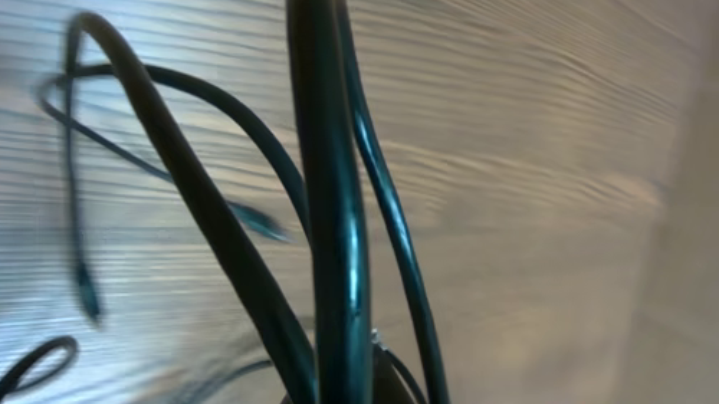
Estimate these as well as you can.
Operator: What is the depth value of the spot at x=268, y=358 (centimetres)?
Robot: about 35.8 cm
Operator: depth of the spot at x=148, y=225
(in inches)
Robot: about 11.2 in
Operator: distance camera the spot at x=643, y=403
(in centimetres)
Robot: about 78.2 cm
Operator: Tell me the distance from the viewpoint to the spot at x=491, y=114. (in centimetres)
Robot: about 45.3 cm
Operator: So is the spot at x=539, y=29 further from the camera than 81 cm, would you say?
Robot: no
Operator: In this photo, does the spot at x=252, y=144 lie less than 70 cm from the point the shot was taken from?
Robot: yes
